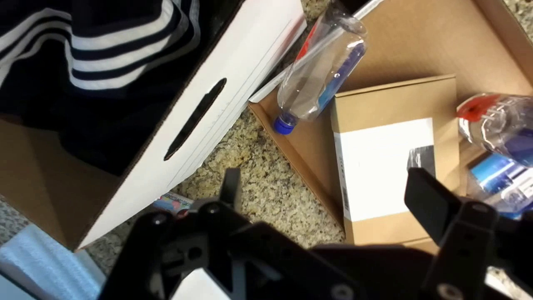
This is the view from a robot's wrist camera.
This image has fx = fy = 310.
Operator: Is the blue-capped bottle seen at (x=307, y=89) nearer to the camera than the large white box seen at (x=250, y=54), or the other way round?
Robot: the large white box
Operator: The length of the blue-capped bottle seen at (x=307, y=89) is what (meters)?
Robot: 0.183 m
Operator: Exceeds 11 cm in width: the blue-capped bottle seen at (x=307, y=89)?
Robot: no
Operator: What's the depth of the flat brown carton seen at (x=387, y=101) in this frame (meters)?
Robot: 0.400 m
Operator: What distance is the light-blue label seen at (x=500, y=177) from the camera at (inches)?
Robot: 15.2 in
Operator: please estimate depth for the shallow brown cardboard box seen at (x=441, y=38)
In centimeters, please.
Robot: 41.3 cm
